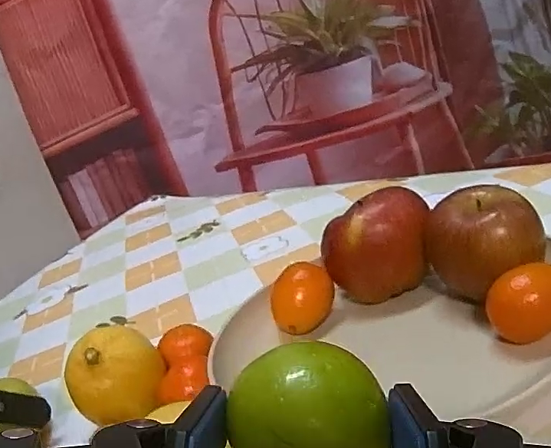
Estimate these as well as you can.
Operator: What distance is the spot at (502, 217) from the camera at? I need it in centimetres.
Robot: 27.1
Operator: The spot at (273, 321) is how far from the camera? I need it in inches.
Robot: 13.2
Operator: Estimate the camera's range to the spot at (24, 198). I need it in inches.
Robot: 50.2
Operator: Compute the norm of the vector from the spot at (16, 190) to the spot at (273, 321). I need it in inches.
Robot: 44.3
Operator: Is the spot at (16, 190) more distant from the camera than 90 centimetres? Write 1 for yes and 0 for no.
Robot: 1
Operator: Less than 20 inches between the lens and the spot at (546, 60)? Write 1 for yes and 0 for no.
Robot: 0
